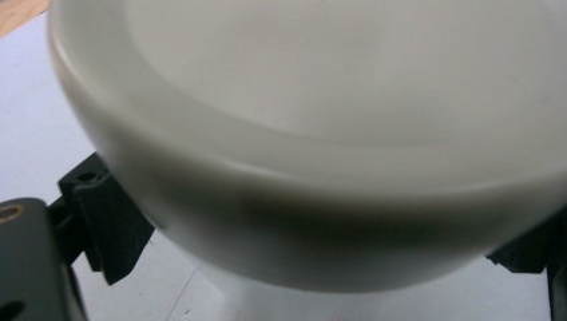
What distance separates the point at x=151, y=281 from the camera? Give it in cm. 17.3 cm
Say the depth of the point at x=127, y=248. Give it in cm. 7.6 cm
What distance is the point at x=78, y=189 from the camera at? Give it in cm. 6.7 cm
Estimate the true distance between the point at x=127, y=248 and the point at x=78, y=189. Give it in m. 0.020 m
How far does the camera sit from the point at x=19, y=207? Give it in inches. 2.7 in
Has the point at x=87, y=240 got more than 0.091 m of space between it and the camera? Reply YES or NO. NO
